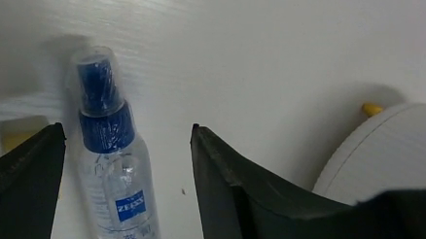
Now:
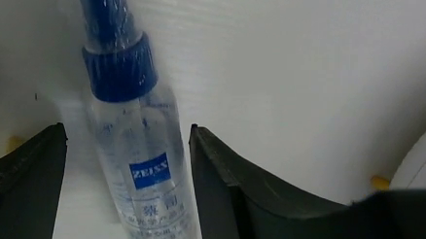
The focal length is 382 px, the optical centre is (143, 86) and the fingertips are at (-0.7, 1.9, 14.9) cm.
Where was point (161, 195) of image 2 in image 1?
[139, 225]
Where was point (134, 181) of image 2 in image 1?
[118, 214]
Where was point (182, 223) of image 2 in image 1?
out of view
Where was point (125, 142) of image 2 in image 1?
[111, 183]
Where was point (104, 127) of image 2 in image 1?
[94, 173]
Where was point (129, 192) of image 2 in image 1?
[113, 225]
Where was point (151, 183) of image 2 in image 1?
[131, 215]
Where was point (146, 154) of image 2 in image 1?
[125, 193]
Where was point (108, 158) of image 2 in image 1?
[95, 198]
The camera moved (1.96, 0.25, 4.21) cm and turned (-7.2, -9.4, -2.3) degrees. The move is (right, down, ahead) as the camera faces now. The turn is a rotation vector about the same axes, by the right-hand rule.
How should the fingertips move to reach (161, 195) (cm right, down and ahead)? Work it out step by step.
In image 1: (139, 225)
Lens distortion: small
With the camera's turn undone = (139, 225) rotated by (7.2, 9.4, 2.3) degrees = (197, 175)
Shift in x = 197 - 161 = 36 px
Pixels from centre = 197 - 143 = 54 px
Depth = (focal length * move right - pixels from centre * move ahead) / shift = (382 * 1.96 - 54 * 4.21) / 36 = (748.72 - 227.34) / 36 = 521.38 / 36 = 14.5 cm
Right of the camera = (x - centre x) * depth / focal length = (161 - 143) * 14.5 / 382 = 0.7 cm
Down from the camera = (y - centre y) * depth / focal length = (195 - 86) * 14.5 / 382 = 4.1 cm
Offset = (right, down, depth) - fingertips = (0.7, 4.1, 14.5) - (-0.7, 1.9, 14.9) = (1.4, 2.2, -0.4) cm
Between the fingers? maybe
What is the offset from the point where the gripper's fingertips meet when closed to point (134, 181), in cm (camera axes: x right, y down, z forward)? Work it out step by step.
In image 1: (118, 214)
Lens distortion: small
With the camera's turn undone = (118, 214) rotated by (7.2, 9.4, 2.3) degrees = (177, 163)
Shift in x = 177 - 134 = 43 px
Pixels from centre = 177 - 143 = 34 px
Depth = (focal length * move right - pixels from centre * move ahead) / shift = (382 * 1.96 - 34 * 4.21) / 43 = (748.72 - 143.14) / 43 = 605.58 / 43 = 14.1 cm
Right of the camera = (x - centre x) * depth / focal length = (134 - 143) * 14.1 / 382 = -0.3 cm
Down from the camera = (y - centre y) * depth / focal length = (181 - 86) * 14.1 / 382 = 3.5 cm
Offset = (right, down, depth) - fingertips = (-0.3, 3.5, 14.1) - (-0.7, 1.9, 14.9) = (0.4, 1.6, -0.8) cm
Between the fingers? yes
